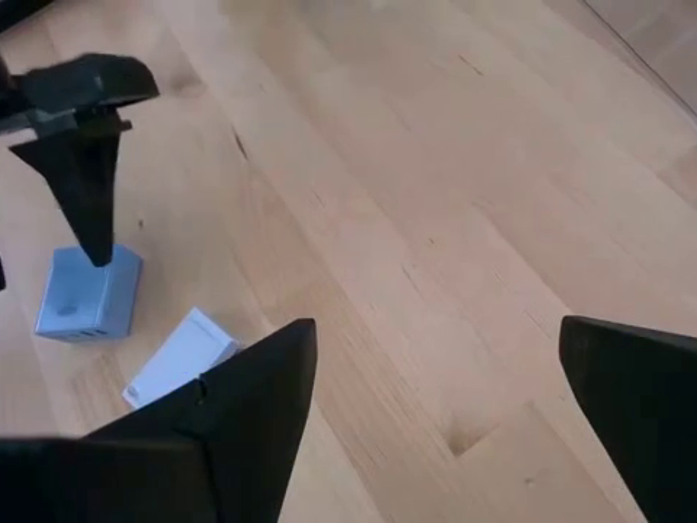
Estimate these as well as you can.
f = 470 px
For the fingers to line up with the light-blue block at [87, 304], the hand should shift 198 millimetres left.
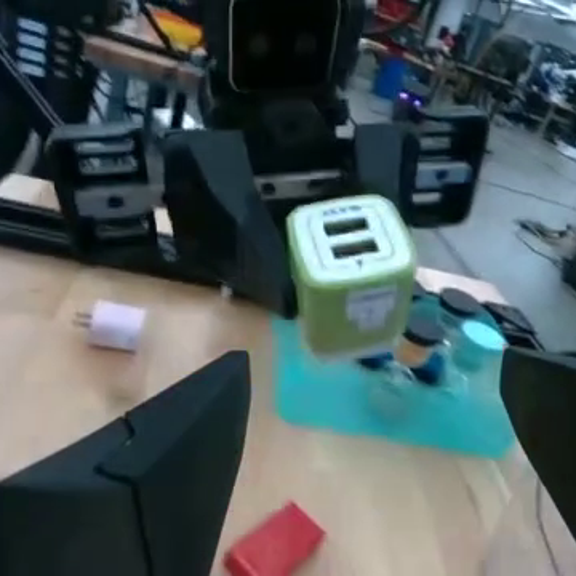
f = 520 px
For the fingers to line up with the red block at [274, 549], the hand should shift 49 millimetres left.
